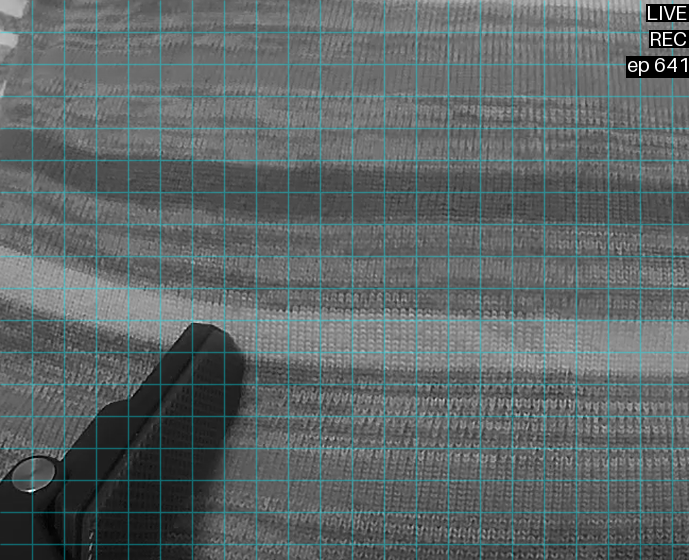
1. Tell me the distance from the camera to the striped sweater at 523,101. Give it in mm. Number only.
113
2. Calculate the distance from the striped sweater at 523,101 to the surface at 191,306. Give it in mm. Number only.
69
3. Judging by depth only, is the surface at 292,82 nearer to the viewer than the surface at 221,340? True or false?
False.
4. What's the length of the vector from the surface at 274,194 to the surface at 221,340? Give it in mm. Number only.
28
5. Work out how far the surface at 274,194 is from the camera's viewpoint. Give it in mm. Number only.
113
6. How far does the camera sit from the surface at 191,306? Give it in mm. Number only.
107
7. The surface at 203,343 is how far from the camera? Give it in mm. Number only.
98
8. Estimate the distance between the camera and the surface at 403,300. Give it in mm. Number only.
101
